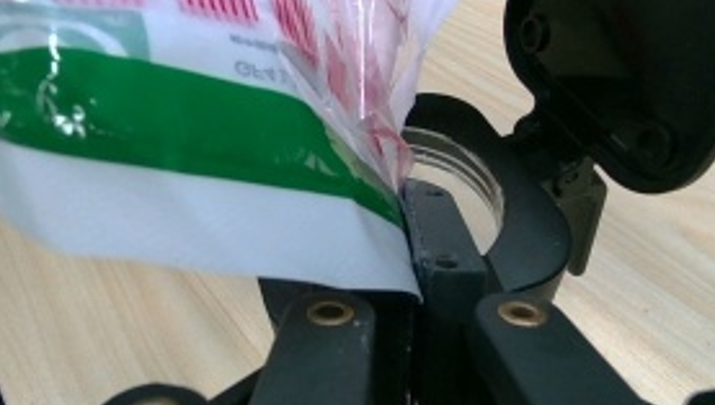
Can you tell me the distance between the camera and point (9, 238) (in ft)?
0.82

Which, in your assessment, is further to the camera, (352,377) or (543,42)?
(543,42)

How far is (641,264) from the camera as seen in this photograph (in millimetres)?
223

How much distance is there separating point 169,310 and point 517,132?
0.15 metres

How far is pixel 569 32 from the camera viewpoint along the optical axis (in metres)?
0.14

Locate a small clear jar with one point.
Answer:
[450,187]

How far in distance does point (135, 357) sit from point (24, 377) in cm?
4.1

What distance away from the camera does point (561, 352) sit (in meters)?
0.07

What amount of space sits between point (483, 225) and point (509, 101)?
0.551 feet

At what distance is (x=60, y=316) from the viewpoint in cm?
22.1

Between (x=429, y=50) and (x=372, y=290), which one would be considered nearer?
(x=372, y=290)

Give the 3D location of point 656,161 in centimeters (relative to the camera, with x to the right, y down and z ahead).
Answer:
(6.3, -0.9, 12.0)

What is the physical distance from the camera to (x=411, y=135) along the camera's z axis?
0.16 metres

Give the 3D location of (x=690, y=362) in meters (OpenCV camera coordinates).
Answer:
(0.114, 0.055, 0.195)

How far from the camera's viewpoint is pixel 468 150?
6.01 inches

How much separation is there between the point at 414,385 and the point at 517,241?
0.06 m

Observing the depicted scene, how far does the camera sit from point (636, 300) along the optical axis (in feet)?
0.70

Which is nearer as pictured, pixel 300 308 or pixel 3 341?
pixel 300 308
